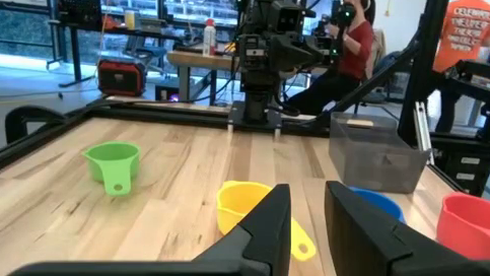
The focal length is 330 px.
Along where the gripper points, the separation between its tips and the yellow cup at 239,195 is 27 cm.
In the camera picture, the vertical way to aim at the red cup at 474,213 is down.
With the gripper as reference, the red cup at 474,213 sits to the right.
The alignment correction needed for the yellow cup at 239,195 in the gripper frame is 6 cm to the left and 15 cm down.
